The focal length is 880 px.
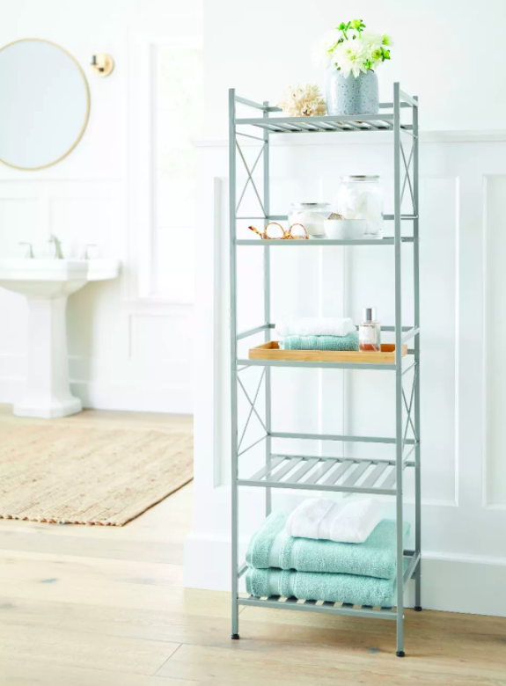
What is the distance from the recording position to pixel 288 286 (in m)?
2.48

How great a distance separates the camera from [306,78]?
7.98 ft

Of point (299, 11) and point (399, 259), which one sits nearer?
point (399, 259)

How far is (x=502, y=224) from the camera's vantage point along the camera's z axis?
230cm

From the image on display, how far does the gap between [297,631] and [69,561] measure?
0.86 metres

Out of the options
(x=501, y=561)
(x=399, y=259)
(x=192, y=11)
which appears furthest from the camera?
(x=192, y=11)

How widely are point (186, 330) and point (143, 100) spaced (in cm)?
133

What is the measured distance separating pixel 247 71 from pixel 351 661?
158cm

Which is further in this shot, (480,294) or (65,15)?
(65,15)

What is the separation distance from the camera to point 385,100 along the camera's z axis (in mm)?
2383

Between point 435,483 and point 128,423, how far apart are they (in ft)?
8.70

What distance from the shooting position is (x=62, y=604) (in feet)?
7.96

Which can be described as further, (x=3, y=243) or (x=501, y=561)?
(x=3, y=243)

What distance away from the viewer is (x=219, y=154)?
2.47 m

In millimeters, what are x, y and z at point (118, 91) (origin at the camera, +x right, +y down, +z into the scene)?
(-765, -1427, 5012)

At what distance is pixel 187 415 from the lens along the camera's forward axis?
5.07m

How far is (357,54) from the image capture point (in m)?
2.08

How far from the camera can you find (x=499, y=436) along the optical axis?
7.73 ft

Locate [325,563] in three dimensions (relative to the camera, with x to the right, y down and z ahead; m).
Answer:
(0.18, 0.54, 2.16)

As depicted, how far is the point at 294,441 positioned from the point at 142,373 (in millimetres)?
2740

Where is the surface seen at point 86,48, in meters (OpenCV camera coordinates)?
(-0.95, -1.68, 5.04)

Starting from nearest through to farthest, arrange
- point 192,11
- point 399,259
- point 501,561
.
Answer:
point 399,259, point 501,561, point 192,11

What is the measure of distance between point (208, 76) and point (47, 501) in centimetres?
174
